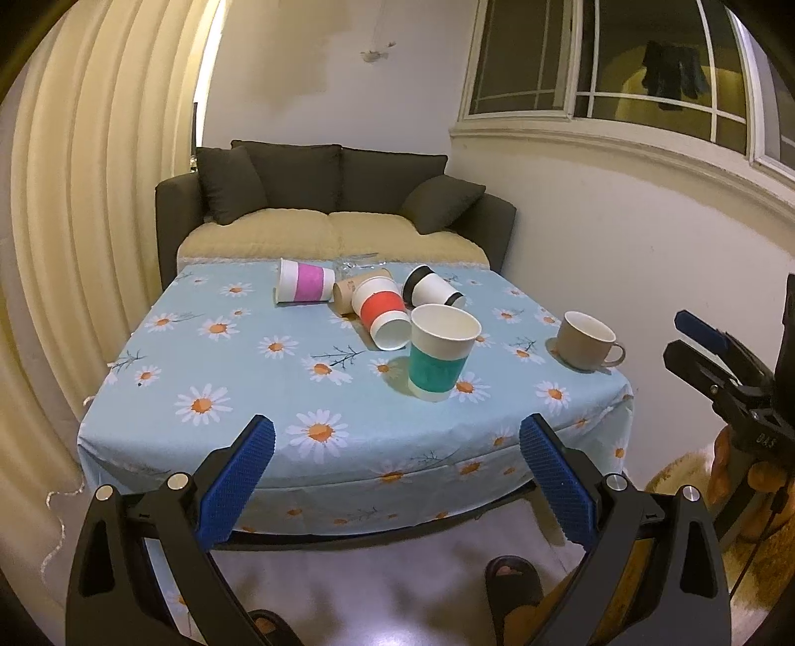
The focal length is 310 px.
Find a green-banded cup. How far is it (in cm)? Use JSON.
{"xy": [440, 353], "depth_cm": 29.8}
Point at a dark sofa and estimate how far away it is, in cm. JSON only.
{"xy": [338, 199], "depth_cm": 138.2}
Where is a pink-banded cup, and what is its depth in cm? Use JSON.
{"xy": [304, 281], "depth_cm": 46.1}
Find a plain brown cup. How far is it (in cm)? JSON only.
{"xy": [347, 292], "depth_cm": 45.4}
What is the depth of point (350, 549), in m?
0.51
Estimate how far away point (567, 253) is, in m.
0.89
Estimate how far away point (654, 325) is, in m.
0.59
